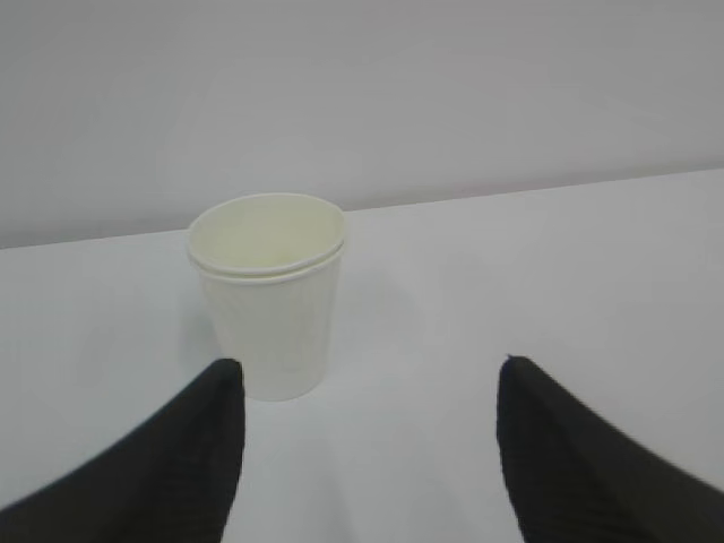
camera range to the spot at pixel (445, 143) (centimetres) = 48
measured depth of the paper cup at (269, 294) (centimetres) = 24
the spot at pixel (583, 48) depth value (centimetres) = 46
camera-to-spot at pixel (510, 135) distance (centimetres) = 49
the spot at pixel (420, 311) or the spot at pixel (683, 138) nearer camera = spot at pixel (420, 311)
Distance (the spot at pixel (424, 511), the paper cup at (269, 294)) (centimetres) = 12
